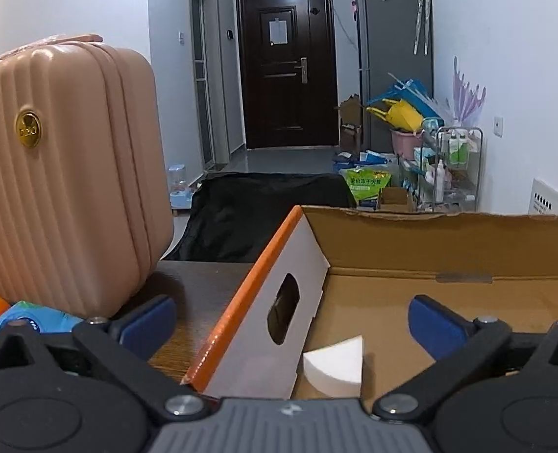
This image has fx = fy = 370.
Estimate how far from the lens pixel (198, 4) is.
311.9 cm.
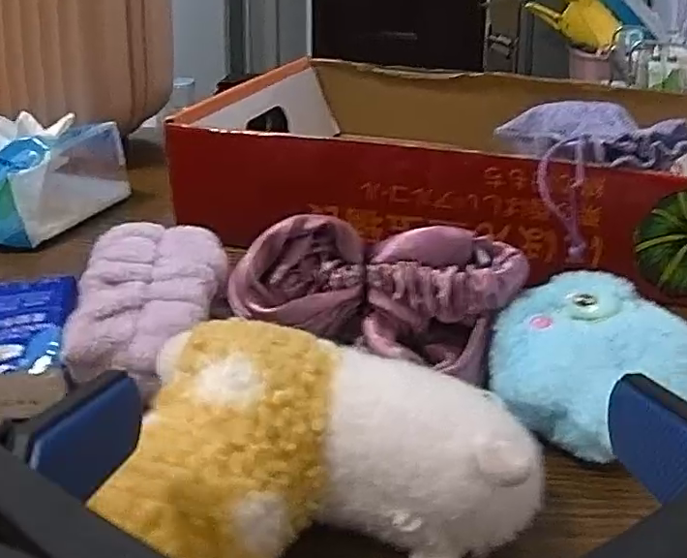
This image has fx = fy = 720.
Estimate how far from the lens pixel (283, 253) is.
28.4 cm.
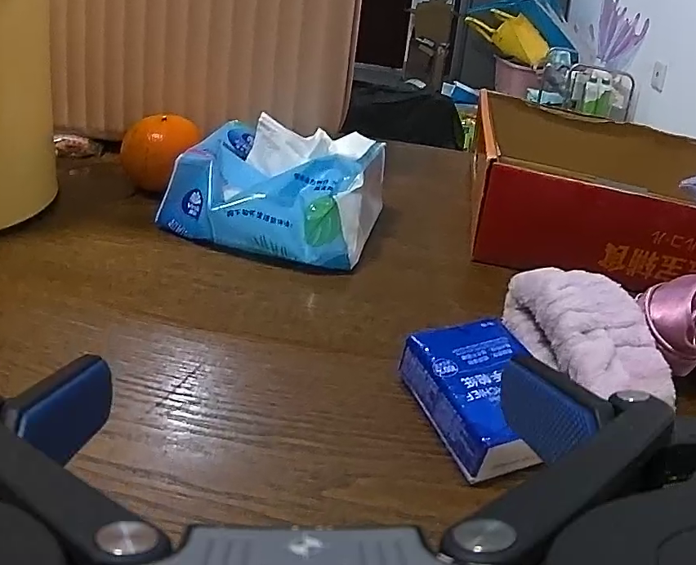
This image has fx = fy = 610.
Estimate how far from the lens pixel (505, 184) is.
36.9 cm.
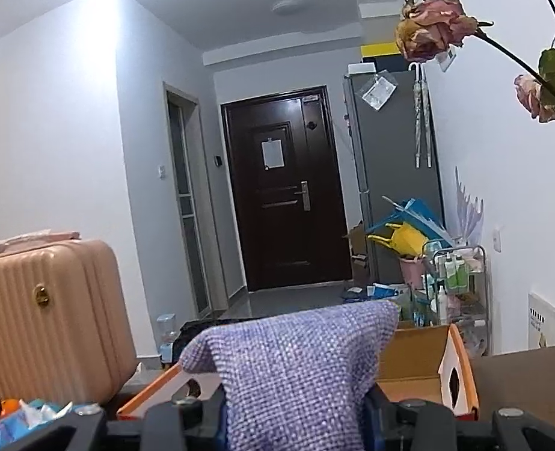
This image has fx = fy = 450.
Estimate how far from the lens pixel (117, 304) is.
60.8 cm.
